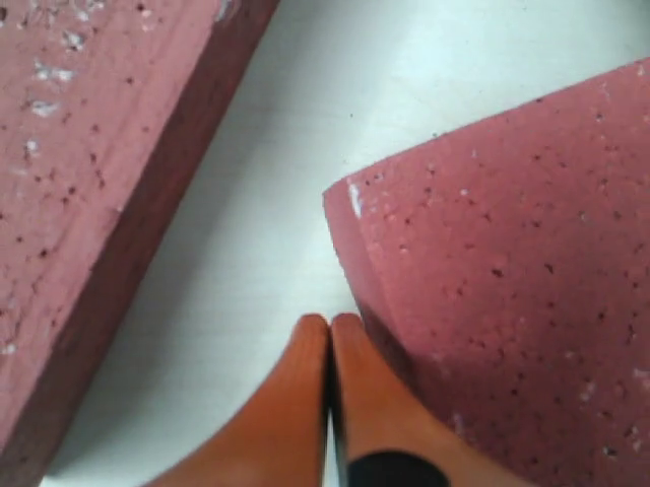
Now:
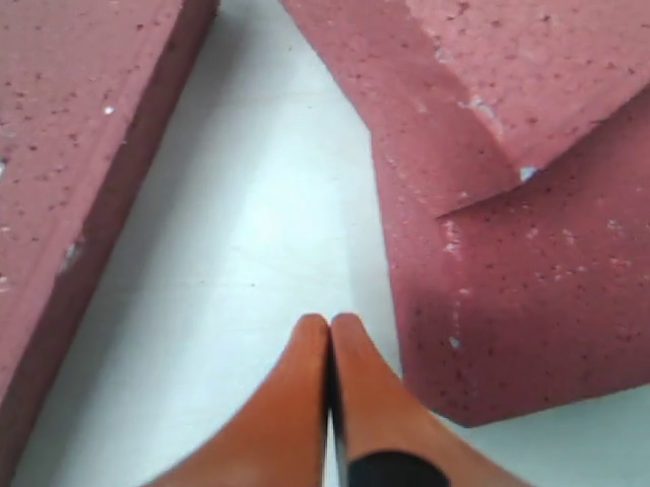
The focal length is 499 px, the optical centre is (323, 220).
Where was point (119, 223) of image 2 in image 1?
[263, 14]
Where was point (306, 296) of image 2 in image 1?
hidden
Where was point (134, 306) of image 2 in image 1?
[268, 127]
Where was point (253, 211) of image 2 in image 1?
[420, 30]
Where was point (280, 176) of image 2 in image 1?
out of view
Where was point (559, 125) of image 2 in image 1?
out of view
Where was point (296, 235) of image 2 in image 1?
[469, 69]
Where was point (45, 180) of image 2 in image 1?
out of view
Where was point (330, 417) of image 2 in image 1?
on the gripper
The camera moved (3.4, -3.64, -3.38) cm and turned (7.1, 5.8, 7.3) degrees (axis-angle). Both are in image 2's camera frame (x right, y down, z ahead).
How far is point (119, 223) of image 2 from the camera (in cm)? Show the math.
In image 1: (263, 14)
Lens distortion: small
Without the rotation = (263, 14) rotated by (-7.1, -5.8, -7.3) degrees = (193, 92)
Shift in y = 92 - 223 = -131 px
Pixels from centre = 92 - 220 = -128 px
Depth = (focal length * move down - pixels from centre * move ahead) / shift = (499 * (-3.64) - (-128) * (-3.38)) / (-131) = (-1816.36 - 432.64) / (-131) = -2249 / (-131) = 17.2 cm
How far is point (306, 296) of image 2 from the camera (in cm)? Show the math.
In image 1: hidden, so can't triangulate
Depth: about 19.1 cm
